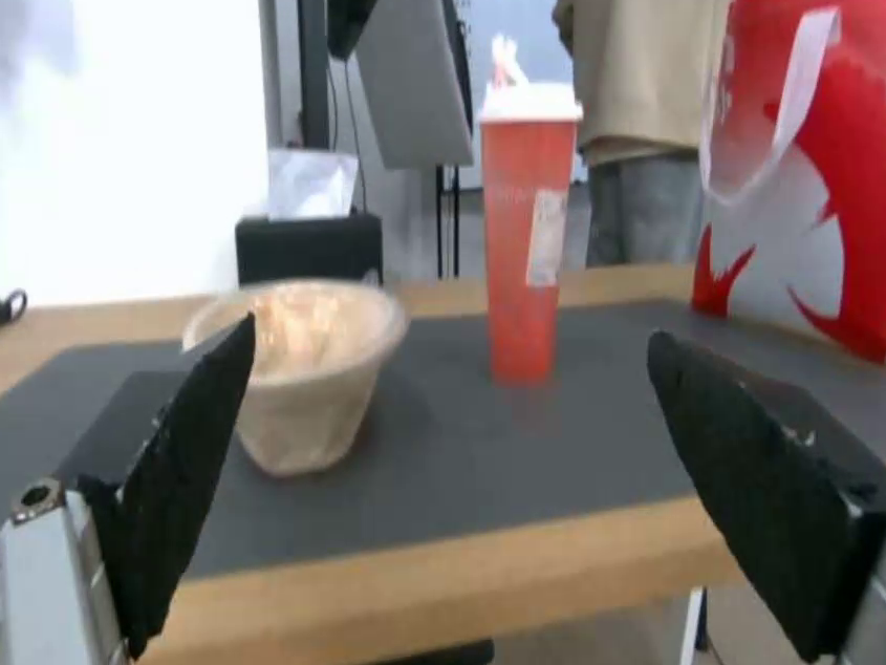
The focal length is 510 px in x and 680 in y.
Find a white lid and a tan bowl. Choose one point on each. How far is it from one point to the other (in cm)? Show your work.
White lid: at (538, 101), depth ≈ 39.3 cm
Tan bowl: at (328, 334), depth ≈ 43.7 cm
Offset across the image ≈ 21.5 cm
Depth offset = 43.7 − 39.3 = 4.4 cm
Total distance = √(offset across the image² + depth offset²) = √(21.5² + 4.4²) = 21.9 cm
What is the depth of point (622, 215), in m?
1.197
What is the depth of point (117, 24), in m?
0.744
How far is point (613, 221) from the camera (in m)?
1.245
